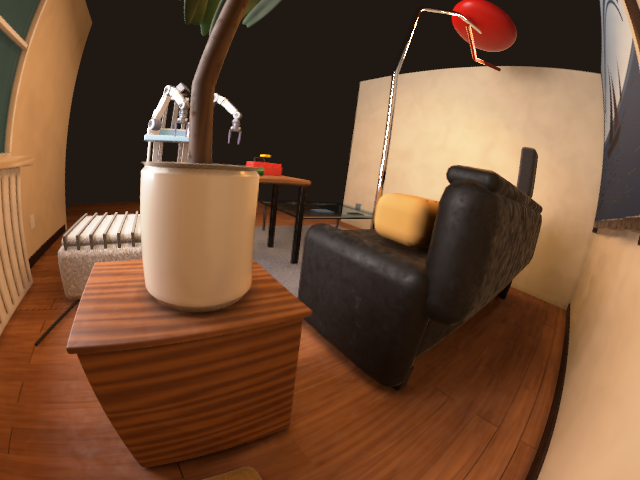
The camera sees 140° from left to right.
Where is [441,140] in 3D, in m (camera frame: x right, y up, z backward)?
(1.658, 1.357, -3.145)

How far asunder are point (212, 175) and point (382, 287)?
2.423 ft

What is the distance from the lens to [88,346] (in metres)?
0.333

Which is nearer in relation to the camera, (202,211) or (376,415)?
(202,211)

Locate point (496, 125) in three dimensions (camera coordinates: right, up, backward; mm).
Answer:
(2150, 1395, -2484)

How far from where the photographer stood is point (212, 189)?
0.477 meters

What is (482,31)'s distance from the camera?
1493 millimetres

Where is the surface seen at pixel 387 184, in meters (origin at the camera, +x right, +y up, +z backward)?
(1.063, 0.874, -3.981)

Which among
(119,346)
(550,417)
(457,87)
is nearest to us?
(119,346)

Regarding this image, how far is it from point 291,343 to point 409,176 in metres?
3.506

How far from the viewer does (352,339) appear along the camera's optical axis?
1117 mm

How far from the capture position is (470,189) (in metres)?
0.734

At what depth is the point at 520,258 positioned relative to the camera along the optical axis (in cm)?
128.4

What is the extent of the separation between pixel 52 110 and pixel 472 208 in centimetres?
339.8

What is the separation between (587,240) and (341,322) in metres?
2.783

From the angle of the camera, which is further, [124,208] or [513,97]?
[124,208]

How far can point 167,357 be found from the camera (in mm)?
453

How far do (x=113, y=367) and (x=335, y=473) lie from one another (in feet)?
2.359

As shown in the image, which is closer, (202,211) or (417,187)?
(202,211)

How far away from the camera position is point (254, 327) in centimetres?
55.4

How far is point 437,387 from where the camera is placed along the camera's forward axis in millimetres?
1036

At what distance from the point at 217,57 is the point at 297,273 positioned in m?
1.826

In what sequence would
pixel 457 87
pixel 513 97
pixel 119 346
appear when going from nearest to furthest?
pixel 119 346
pixel 513 97
pixel 457 87
